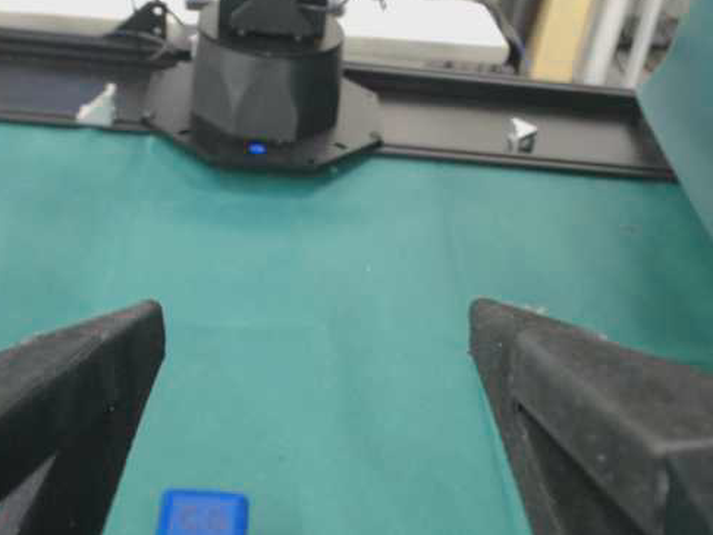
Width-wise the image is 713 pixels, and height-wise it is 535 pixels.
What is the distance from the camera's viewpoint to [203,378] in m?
0.54

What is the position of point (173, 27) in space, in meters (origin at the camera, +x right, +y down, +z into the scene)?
(-0.169, -0.223, 0.884)

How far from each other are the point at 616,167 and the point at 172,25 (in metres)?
0.42

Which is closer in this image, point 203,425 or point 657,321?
point 203,425

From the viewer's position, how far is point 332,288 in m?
0.63

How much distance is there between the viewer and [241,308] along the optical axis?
0.60 m

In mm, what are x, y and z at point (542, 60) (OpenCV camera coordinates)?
(362, -403, 1882)

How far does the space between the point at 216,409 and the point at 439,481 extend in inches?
4.99

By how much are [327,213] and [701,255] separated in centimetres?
28.6

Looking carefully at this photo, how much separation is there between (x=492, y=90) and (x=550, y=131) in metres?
0.07

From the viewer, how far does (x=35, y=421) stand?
0.339 feet

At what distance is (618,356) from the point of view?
11.8 cm

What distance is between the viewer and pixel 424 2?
110.9cm

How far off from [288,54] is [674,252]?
32.5 cm

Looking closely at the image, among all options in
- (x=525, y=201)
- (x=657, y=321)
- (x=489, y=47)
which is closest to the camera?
(x=657, y=321)

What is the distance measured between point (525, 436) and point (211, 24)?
0.65 m

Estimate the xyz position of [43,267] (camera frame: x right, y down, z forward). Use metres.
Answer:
(-0.198, 0.000, 0.599)

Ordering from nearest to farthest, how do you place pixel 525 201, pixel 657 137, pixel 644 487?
1. pixel 644 487
2. pixel 525 201
3. pixel 657 137

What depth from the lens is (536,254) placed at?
2.287 ft

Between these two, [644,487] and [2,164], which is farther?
[2,164]

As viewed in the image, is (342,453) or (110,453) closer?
(110,453)

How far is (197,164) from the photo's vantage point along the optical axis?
0.73 metres

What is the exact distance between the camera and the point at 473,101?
0.87m
